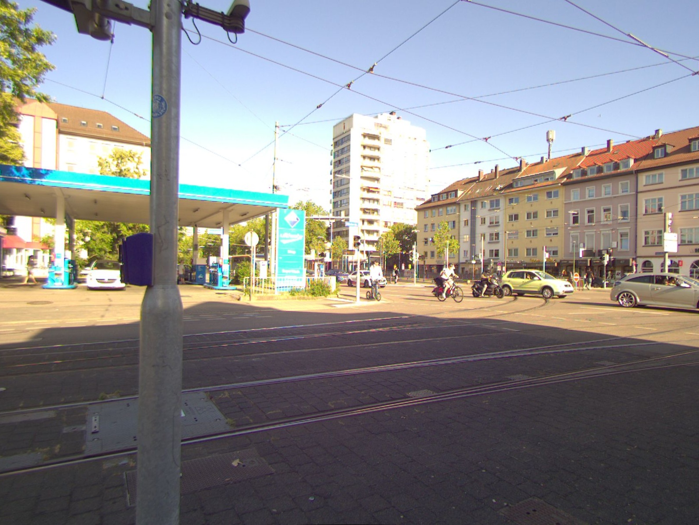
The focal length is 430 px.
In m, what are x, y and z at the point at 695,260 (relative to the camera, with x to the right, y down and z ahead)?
(41.39, -0.20, 51.50)

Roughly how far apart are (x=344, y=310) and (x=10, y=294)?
1259 centimetres

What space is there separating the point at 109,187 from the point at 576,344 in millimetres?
19905

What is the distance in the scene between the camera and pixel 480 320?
37.2 feet

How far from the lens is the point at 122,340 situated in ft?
24.6

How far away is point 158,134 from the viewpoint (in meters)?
1.62

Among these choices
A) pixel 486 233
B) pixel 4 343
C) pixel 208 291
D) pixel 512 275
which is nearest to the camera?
pixel 4 343

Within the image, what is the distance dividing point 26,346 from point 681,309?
18803 millimetres

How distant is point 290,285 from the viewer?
62.0 ft

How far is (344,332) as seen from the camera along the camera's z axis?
8868mm

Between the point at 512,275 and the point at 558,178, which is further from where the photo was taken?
the point at 558,178

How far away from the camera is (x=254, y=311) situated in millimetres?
13593

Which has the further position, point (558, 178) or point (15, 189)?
point (558, 178)

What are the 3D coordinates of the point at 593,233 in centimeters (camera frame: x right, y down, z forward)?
(3367, -377, 5944)

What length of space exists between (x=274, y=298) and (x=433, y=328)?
9.50 metres

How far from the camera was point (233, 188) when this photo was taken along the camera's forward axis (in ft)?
74.6

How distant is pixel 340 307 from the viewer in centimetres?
1526

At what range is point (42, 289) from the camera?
18.1 metres

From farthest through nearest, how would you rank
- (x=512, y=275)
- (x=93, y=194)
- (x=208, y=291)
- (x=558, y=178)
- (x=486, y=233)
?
(x=486, y=233), (x=558, y=178), (x=512, y=275), (x=93, y=194), (x=208, y=291)

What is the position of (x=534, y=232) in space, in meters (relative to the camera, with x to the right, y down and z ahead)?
(28.95, -4.51, 67.55)

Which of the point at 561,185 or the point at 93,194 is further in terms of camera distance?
the point at 561,185

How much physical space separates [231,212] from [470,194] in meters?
58.7

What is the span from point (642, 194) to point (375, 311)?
55.3m
